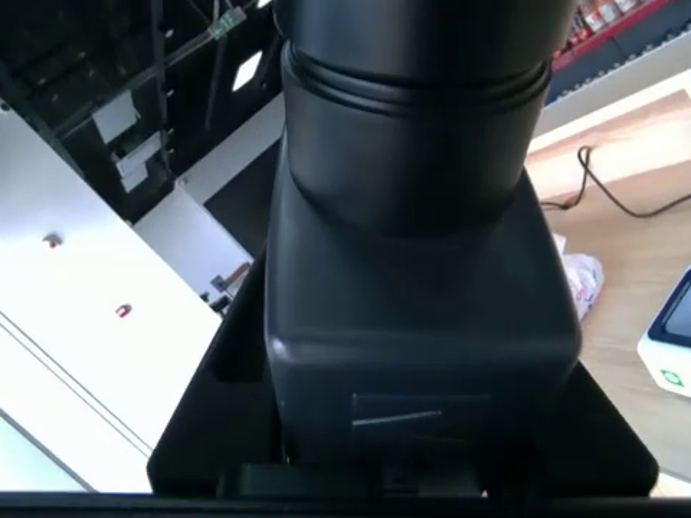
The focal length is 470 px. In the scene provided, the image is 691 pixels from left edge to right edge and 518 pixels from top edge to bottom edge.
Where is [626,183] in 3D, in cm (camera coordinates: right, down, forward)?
(46.2, -12.4, 77.5)

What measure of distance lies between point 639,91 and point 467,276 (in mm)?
663

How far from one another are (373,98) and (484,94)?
13 mm

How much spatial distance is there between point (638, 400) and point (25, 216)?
141.49 inches

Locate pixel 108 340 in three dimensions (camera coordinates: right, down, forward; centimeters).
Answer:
(-164.5, 56.5, 325.4)

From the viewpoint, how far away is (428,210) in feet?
0.217

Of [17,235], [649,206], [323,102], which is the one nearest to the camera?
[323,102]

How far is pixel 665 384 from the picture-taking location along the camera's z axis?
0.416 m

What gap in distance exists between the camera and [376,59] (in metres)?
0.054

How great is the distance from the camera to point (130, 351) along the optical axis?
330.6 centimetres

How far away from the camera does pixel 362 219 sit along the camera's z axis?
0.225 feet

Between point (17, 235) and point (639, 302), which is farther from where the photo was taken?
point (17, 235)

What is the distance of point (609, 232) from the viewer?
27.89 inches

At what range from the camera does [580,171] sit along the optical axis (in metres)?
0.853

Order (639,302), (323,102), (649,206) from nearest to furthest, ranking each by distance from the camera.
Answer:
(323,102) → (639,302) → (649,206)

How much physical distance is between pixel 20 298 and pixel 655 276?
139.31 inches

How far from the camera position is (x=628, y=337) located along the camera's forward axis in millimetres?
519

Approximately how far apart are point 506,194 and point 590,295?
0.575 metres

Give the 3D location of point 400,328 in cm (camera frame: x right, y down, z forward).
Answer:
(0.7, 0.9, 6.1)

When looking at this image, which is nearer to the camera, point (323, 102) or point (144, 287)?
point (323, 102)

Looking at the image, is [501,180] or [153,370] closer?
[501,180]

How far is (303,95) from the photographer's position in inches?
2.47
